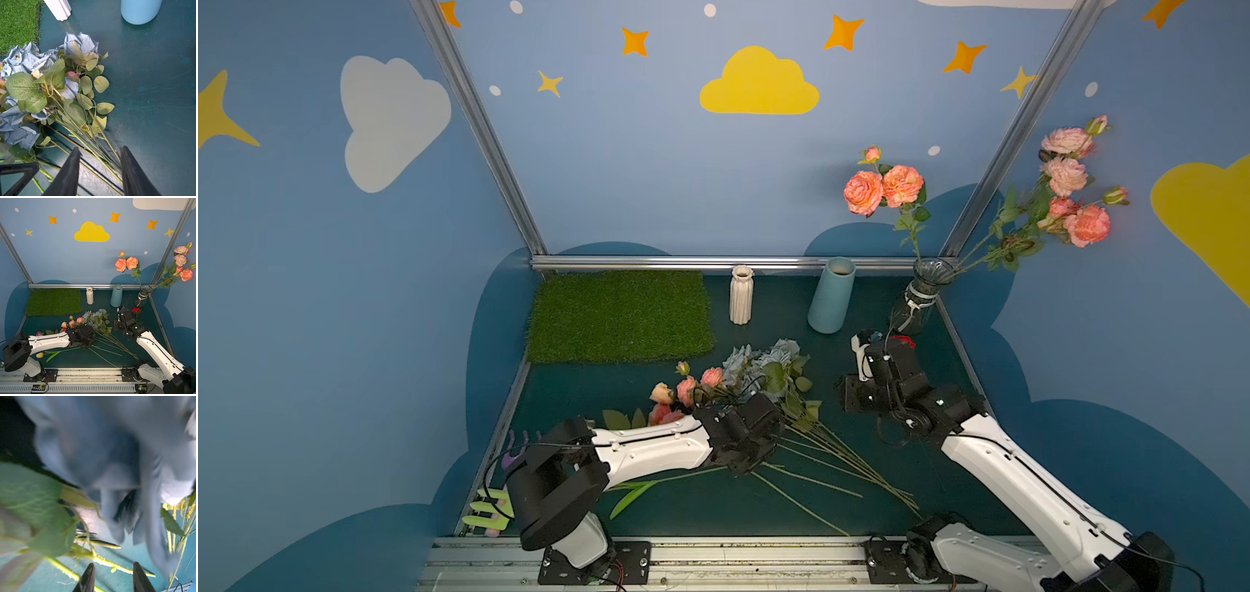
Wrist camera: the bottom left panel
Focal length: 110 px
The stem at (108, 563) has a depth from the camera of 6 inches.
